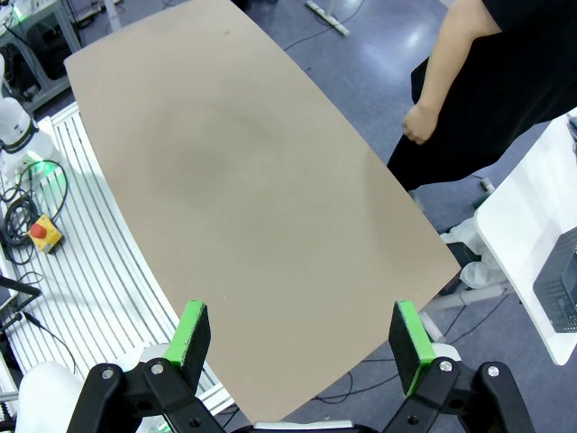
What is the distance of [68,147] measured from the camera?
0.845 m

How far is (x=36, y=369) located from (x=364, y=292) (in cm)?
63.3

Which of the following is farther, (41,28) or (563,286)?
(41,28)

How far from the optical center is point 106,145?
71.5cm

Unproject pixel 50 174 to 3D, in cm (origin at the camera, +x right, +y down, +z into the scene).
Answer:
(-73.3, -14.9, 80.6)

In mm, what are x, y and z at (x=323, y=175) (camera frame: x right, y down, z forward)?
(79, -112, 756)

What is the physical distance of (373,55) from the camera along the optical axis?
2.164 meters

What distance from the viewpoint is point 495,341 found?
156.2 centimetres

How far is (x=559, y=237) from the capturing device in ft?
2.616

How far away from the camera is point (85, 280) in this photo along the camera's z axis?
0.736 m

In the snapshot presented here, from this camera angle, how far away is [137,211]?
2.214 ft

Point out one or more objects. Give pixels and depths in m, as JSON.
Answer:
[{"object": "basket", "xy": [559, 289], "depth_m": 0.623}]

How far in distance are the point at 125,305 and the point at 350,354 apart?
21.69 inches

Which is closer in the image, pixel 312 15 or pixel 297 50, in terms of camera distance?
pixel 297 50

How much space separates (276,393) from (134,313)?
15.85 inches

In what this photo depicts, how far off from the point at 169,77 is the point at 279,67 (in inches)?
12.14

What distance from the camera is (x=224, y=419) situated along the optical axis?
4.156 feet

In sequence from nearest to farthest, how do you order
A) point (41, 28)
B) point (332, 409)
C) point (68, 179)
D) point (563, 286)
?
1. point (563, 286)
2. point (68, 179)
3. point (332, 409)
4. point (41, 28)
